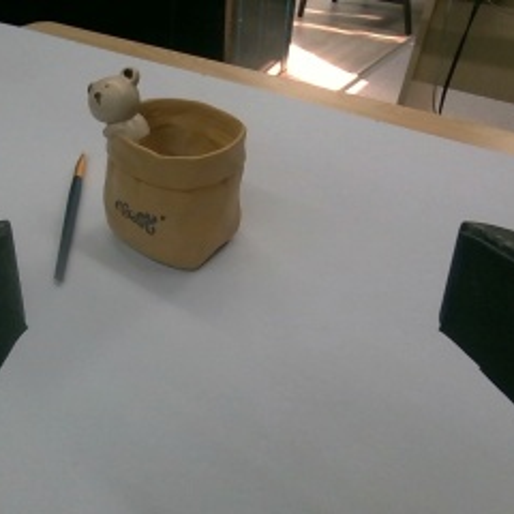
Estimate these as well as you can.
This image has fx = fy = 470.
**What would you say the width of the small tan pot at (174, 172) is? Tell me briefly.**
0.075 meters wide.

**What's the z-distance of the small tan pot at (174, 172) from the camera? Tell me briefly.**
Roughly 0.236 meters.

